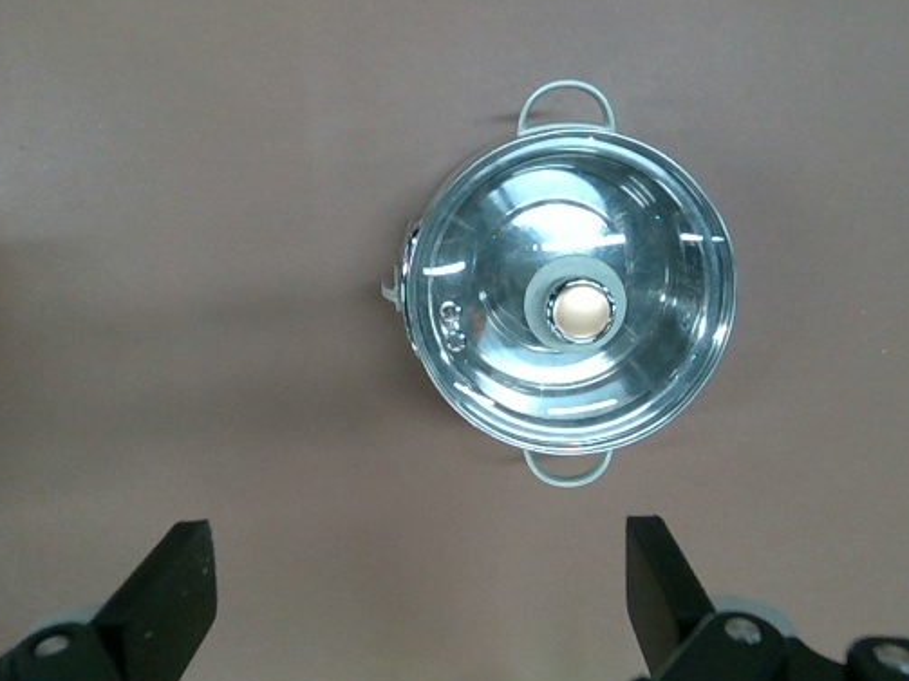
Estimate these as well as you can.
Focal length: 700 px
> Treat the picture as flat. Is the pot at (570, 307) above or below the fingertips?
above
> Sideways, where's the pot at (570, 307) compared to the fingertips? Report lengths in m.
right by 0.082 meters
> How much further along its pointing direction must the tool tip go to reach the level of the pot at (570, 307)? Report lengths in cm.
30.2 centimeters
